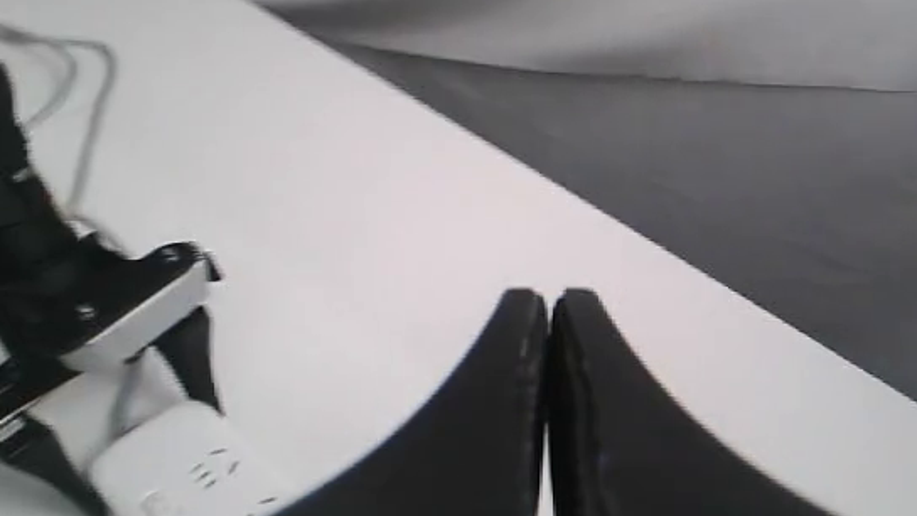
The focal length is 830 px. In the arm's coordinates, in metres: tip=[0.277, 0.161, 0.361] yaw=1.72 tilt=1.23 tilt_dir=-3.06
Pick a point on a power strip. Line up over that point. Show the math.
Power strip: at (181, 481)
Spot straight below the gripper: below the image
Error right in the image ≈ -0.126 m
Error up in the image ≈ 0.162 m
Image right, in the arm's axes = (cos(yaw), sin(yaw)) = (cos(1.72), sin(1.72)) = (-0.149, 0.989)
Image up, in the arm's axes = (-sin(yaw), cos(yaw)) = (-0.989, -0.149)
Move = error right * image right + error up * image up = -0.126 * (-0.149, 0.989) + 0.162 * (-0.989, -0.149) = (-0.141, -0.149) m
Goal = tip + move = (0.277, 0.161) + (-0.141, -0.149) = (0.136, 0.012) m
Distance to move = sqrt((-0.141)^2 + (-0.149)^2) = 0.205 m
Lined up already (within 0.02 m)? 0.205 >= 0.02, so no
